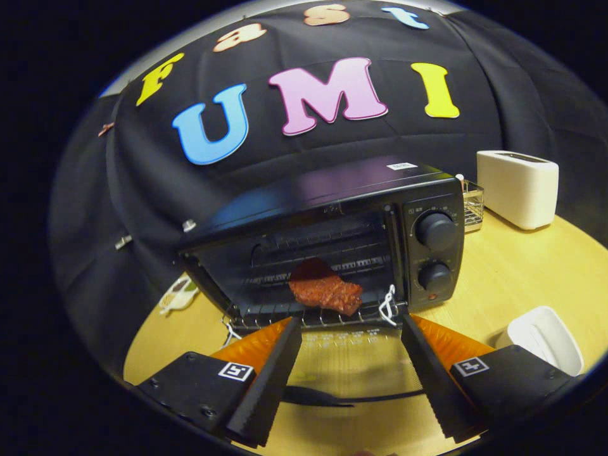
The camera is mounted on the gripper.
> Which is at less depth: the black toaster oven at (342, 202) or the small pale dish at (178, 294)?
The black toaster oven
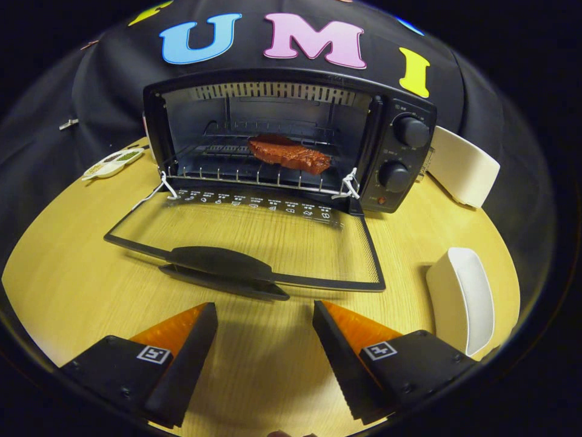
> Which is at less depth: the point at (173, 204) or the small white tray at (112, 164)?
The point at (173, 204)
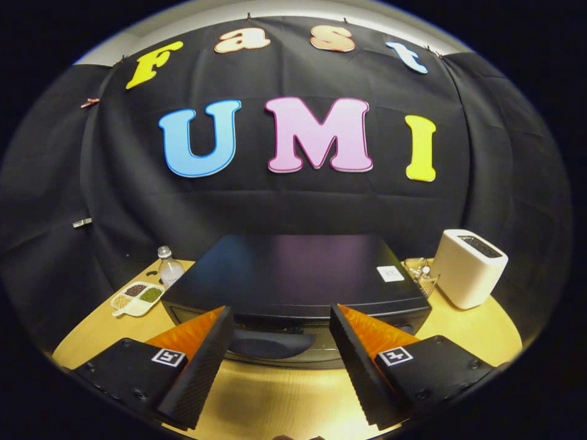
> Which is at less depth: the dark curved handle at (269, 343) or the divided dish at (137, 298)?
The dark curved handle
